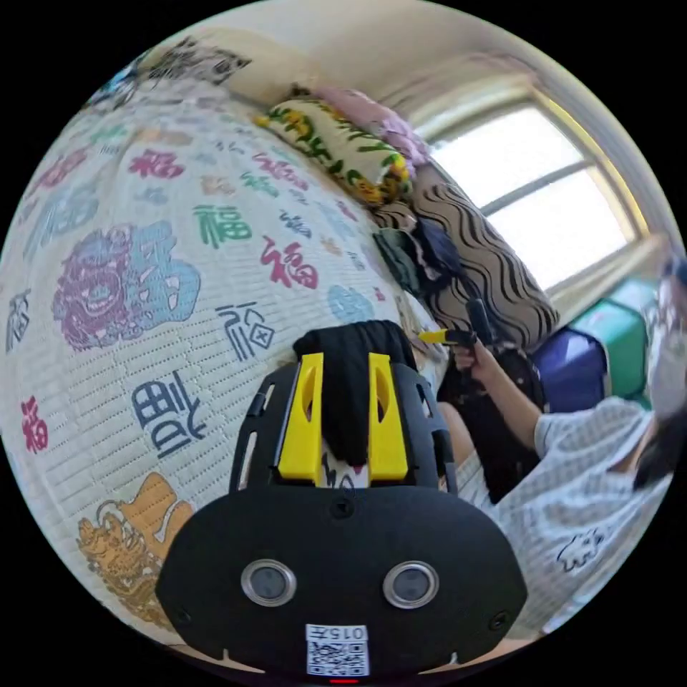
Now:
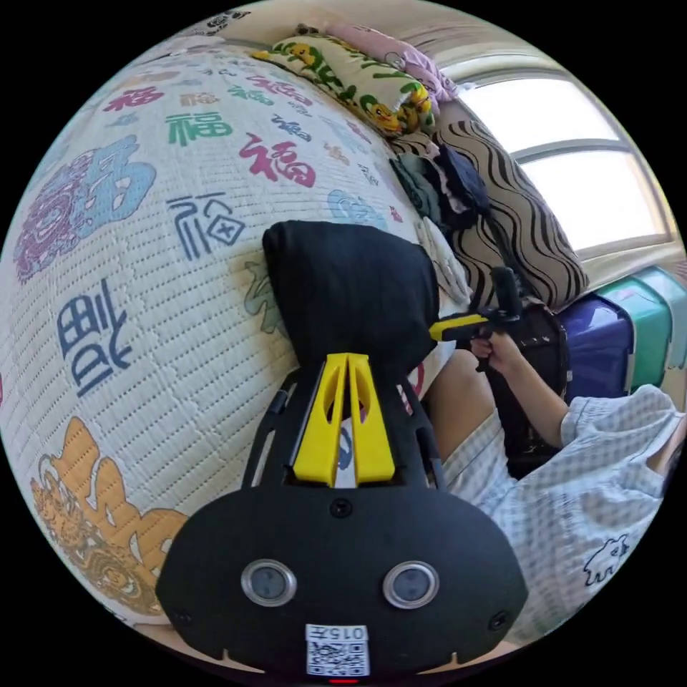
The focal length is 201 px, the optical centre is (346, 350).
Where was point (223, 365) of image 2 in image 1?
hidden
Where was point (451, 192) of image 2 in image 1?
[427, 262]
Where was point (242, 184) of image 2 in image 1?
[267, 292]
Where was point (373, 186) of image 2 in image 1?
[360, 271]
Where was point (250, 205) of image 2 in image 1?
[276, 313]
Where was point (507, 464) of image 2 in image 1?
[488, 495]
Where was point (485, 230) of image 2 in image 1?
[459, 289]
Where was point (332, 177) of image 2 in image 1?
[329, 274]
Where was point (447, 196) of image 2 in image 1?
[423, 266]
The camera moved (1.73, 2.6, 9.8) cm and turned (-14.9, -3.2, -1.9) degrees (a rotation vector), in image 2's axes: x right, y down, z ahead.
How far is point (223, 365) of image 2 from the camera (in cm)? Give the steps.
Same point in image 1: hidden, so can't triangulate
Estimated depth ≈ 14.2 cm
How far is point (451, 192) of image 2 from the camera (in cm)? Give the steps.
Same point in image 1: (427, 262)
Lens distortion: too large to triangulate
Estimated depth ≈ 52.6 cm
